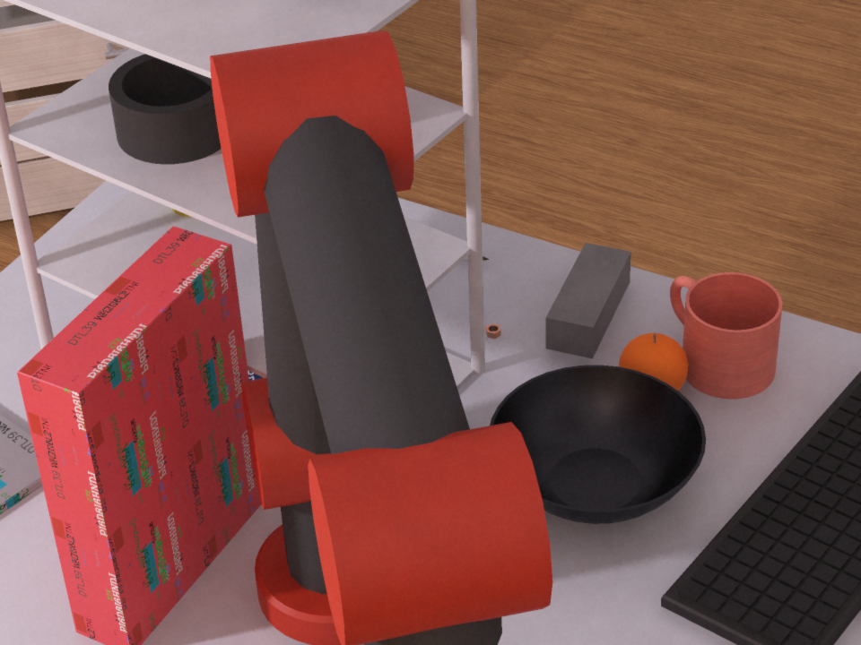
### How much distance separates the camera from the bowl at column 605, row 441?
1.67 meters

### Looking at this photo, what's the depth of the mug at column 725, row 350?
1.68 meters

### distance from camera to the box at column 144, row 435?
1.43 meters

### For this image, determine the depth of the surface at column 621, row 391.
1.68 meters

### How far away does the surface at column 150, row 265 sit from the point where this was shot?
1.45 meters

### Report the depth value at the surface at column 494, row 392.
1.74 meters

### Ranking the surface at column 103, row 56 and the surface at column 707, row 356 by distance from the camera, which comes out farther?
the surface at column 103, row 56

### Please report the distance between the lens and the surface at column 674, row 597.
1.52 meters

